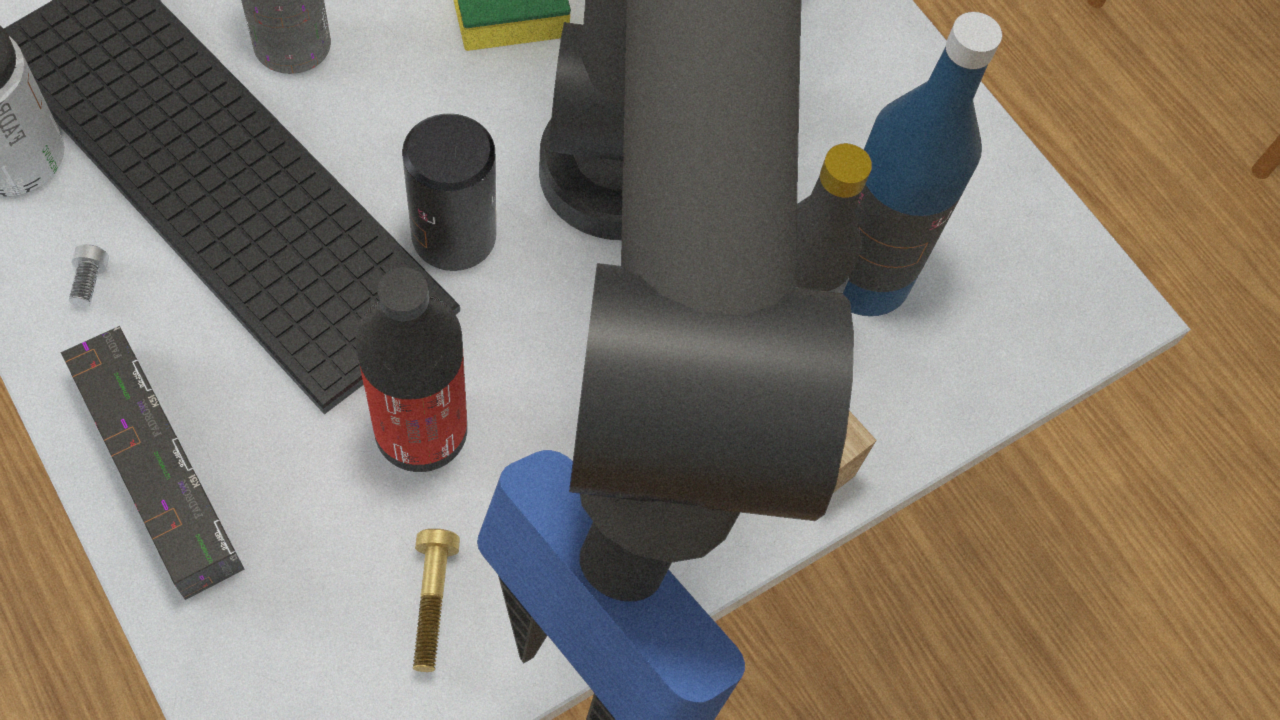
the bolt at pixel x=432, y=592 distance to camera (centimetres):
96.9
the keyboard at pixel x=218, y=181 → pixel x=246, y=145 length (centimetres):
3.9
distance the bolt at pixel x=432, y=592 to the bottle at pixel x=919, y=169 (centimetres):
43.4
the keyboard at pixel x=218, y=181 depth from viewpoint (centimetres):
110.3
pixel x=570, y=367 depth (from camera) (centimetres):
107.8
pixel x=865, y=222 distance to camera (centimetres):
101.8
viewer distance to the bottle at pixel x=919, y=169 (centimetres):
94.5
